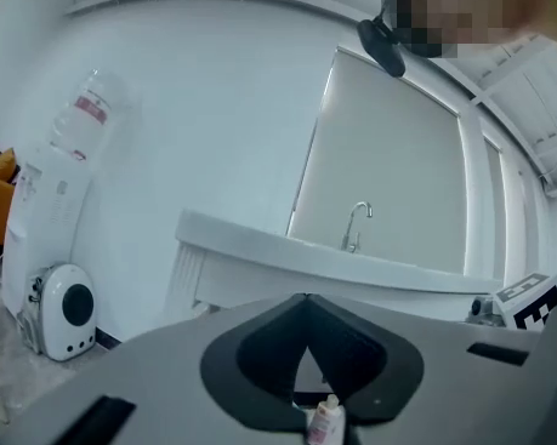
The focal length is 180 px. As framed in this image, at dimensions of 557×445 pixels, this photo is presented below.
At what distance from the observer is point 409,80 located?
3.806 feet

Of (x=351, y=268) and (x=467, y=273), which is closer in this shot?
(x=351, y=268)

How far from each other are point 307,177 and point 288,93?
19.99 inches

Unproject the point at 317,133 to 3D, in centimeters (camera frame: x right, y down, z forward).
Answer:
(23.4, -56.1, 105.0)

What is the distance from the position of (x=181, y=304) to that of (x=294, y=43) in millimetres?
1593

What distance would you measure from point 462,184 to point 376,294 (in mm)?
1728

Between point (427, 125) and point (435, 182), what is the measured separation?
0.57 metres

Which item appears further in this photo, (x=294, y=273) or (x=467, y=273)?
(x=467, y=273)

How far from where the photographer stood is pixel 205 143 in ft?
2.74

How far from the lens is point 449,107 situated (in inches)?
46.72

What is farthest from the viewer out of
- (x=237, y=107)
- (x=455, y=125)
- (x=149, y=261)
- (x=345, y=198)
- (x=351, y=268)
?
(x=455, y=125)

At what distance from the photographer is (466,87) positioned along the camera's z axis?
3.371 ft

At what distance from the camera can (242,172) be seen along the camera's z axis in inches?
32.71

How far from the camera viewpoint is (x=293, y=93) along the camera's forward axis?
2.960 ft

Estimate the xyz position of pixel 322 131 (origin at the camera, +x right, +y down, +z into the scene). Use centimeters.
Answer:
(26.8, -58.4, 105.4)

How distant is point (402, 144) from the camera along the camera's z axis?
1.10 metres

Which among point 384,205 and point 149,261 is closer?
point 149,261

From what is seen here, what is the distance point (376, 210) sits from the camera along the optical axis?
1026 mm

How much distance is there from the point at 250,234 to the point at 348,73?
1.61 m

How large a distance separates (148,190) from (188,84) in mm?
655

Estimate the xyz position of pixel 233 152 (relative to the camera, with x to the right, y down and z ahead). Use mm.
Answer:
(-222, -333, 839)

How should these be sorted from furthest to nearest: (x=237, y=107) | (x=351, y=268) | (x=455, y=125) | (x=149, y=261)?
(x=455, y=125) → (x=237, y=107) → (x=149, y=261) → (x=351, y=268)

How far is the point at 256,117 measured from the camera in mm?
868
